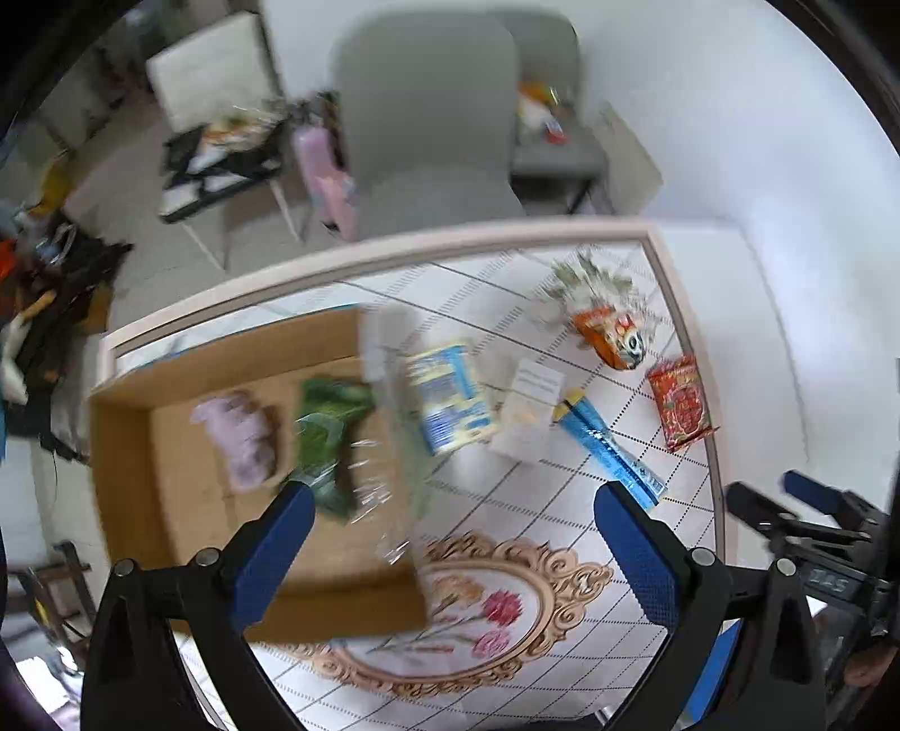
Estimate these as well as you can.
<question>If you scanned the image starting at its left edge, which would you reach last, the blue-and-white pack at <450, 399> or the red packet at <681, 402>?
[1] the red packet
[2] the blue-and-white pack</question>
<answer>1</answer>
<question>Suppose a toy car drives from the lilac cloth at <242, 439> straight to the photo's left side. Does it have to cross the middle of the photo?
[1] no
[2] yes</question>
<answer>1</answer>
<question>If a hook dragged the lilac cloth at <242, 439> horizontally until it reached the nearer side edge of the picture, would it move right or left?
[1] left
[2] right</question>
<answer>1</answer>
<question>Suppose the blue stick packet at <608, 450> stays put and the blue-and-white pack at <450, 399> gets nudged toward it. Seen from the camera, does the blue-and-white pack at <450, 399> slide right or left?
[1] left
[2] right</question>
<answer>2</answer>
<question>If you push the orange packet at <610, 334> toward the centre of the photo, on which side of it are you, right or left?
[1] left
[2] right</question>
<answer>2</answer>
